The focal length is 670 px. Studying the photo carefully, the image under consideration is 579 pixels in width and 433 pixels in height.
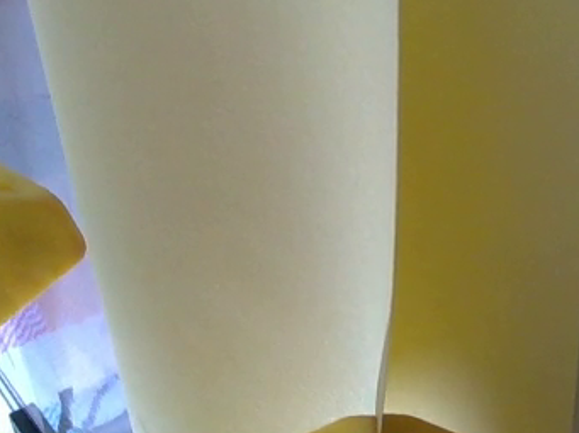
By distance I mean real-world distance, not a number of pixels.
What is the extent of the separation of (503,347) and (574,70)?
0.126 ft

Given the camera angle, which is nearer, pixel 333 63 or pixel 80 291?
pixel 333 63

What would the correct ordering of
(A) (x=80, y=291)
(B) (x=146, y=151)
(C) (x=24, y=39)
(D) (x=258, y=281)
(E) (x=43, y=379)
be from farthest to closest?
1. (E) (x=43, y=379)
2. (A) (x=80, y=291)
3. (C) (x=24, y=39)
4. (B) (x=146, y=151)
5. (D) (x=258, y=281)

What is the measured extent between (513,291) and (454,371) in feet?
0.061

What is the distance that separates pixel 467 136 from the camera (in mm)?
80

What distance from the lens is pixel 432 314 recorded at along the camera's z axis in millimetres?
95

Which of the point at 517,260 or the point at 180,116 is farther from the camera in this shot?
the point at 180,116

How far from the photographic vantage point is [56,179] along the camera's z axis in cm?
24.0

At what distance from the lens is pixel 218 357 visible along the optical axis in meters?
0.154

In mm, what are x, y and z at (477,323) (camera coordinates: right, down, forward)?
(26, 14, 88)

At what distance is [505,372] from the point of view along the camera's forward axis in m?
0.087

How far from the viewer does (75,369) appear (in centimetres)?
32.7

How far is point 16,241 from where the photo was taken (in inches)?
5.60

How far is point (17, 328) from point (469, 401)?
38.1 centimetres

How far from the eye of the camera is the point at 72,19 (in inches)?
6.34

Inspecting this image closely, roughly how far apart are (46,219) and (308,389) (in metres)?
0.063

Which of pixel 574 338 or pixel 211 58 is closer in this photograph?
pixel 574 338

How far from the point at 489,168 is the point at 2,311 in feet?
0.376

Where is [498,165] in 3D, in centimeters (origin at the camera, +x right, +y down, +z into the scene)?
(2.5, -0.6, 7.8)

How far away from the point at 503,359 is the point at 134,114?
0.098 m

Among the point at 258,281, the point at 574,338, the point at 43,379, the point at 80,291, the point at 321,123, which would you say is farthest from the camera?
the point at 43,379

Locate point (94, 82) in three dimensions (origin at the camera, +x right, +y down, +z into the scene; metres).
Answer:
(-0.045, -0.032, 0.162)

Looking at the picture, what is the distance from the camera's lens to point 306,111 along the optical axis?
0.338 ft
